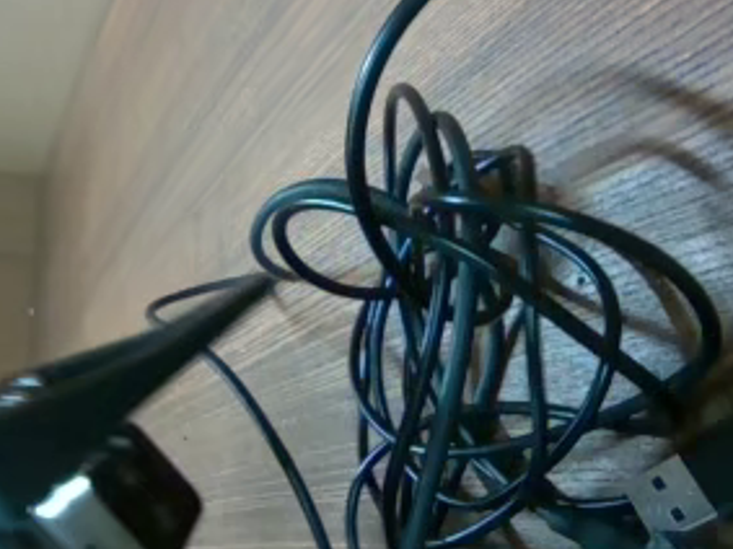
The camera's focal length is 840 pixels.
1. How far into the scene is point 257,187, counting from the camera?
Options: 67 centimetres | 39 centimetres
39 centimetres
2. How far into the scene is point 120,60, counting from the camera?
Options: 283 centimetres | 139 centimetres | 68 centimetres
68 centimetres
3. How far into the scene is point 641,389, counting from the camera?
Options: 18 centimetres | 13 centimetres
18 centimetres
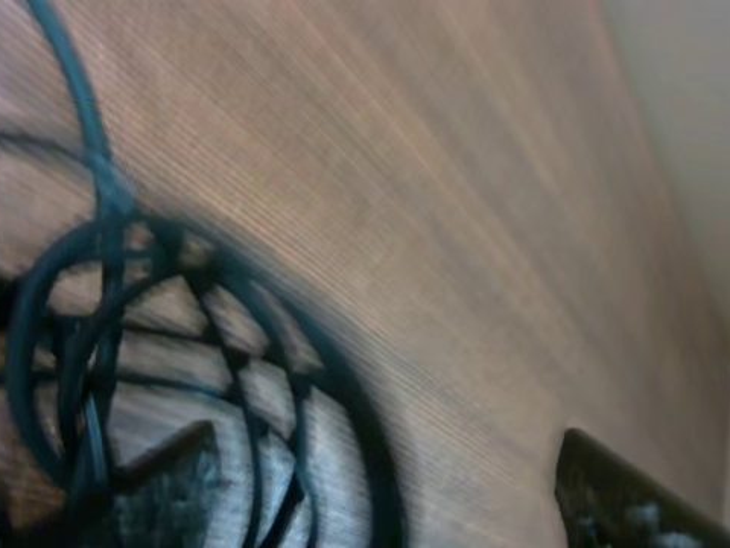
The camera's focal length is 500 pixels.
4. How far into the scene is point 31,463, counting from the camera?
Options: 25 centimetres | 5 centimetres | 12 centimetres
12 centimetres
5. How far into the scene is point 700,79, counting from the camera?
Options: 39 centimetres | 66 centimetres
39 centimetres
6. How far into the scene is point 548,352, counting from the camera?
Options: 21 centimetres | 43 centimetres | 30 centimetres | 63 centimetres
30 centimetres
